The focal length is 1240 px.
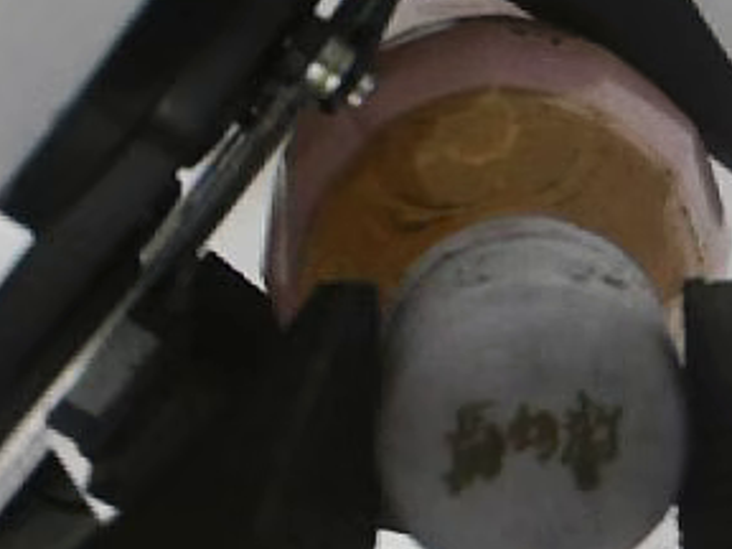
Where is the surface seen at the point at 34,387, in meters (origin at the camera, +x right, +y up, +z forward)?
(-0.043, -0.014, 0.176)

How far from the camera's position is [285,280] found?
165 mm

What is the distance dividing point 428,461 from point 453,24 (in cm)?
7.3

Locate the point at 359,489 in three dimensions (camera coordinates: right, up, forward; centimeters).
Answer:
(0.0, -1.7, 10.6)

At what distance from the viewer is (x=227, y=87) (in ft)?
0.457

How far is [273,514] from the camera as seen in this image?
0.274ft

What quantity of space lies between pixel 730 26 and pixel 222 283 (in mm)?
182

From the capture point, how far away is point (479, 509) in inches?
4.50

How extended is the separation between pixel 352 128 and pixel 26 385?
0.056 metres

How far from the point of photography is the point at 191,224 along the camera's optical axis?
0.175 m

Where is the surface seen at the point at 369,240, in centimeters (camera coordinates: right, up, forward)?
(0.0, 0.4, 15.3)

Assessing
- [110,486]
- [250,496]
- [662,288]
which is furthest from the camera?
[110,486]

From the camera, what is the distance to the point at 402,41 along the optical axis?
16.5 cm

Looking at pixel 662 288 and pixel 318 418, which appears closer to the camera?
pixel 318 418

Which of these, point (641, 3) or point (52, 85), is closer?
point (52, 85)

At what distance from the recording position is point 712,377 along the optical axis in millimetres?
98

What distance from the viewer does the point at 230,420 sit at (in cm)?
9.6

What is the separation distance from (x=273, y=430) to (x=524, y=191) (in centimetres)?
6.5

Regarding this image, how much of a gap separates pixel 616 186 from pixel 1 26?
3.33 inches

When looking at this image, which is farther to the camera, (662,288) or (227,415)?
(662,288)

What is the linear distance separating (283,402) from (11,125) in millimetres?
28

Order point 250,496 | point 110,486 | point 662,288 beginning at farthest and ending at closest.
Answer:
point 110,486
point 662,288
point 250,496

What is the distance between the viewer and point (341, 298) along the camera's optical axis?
11.4 centimetres
